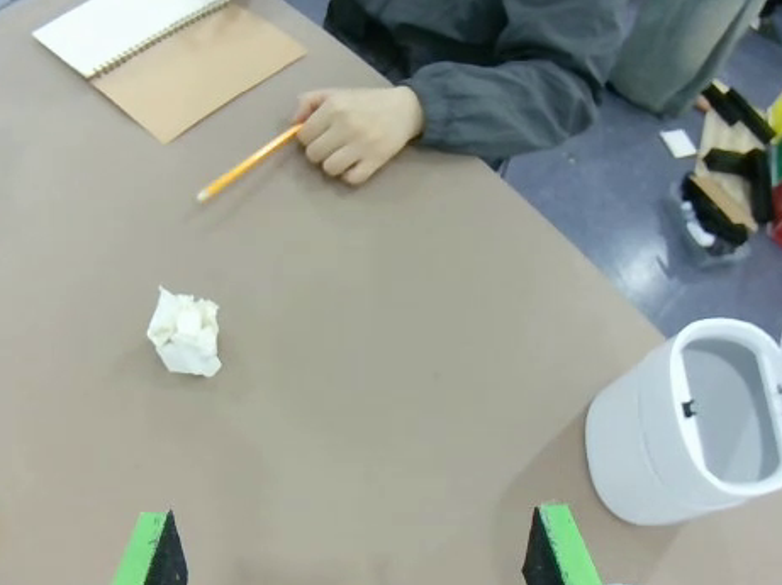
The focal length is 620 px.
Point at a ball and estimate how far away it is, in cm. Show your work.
Location: (187, 334)
Opposite edges: (177, 372), (197, 298)
Size in the image = √((197 - 177)² + (372 - 298)²) = 77 px
Real size ≈ 6.0 cm
Depth = focal length · real size / size in the image = 620 · 6.0 / 77 = 48.3 cm
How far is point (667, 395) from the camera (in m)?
0.382
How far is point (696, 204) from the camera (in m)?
1.714
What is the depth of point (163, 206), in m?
0.536
